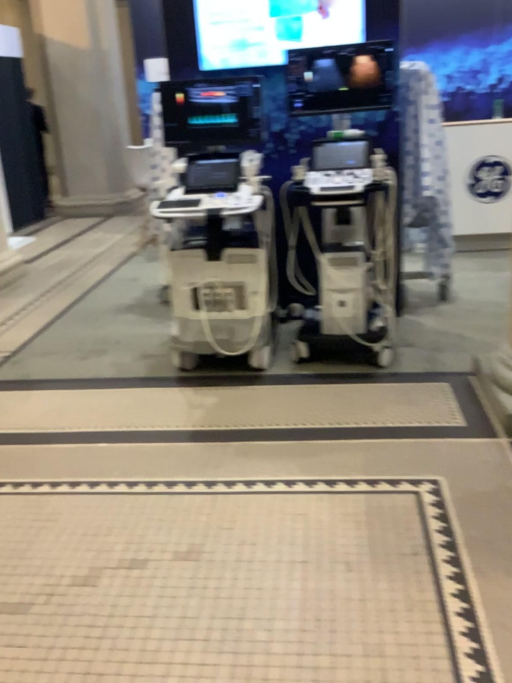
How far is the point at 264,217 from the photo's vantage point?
4049 mm

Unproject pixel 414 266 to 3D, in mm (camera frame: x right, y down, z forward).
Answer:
(1067, -505, 4713)

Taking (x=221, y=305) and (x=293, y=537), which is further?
(x=221, y=305)

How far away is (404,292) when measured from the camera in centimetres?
475

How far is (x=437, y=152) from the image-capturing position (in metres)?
4.35

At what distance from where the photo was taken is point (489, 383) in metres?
3.39

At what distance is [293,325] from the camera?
3.92 m

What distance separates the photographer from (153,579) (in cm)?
226

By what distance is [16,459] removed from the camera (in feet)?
10.1

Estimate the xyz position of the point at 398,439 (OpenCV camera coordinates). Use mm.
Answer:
(609, 420, 3032)

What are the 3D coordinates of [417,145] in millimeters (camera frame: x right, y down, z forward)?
(974, -1179, 4188)

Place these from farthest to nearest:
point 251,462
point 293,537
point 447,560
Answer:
1. point 251,462
2. point 293,537
3. point 447,560

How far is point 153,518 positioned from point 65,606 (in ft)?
1.62

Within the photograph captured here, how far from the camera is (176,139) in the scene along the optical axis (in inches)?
148

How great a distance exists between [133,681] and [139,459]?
1.22 metres

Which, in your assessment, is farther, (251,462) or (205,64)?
(205,64)

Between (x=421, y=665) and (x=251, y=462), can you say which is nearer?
(x=421, y=665)

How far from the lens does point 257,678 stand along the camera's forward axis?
1860 mm

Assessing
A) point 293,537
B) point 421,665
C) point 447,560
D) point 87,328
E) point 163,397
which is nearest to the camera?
point 421,665

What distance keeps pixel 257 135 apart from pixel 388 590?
2.47m

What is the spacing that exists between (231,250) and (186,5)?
1.51 metres

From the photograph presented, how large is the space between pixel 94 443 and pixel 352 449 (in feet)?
3.80

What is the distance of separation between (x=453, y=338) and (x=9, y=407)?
2.49 meters
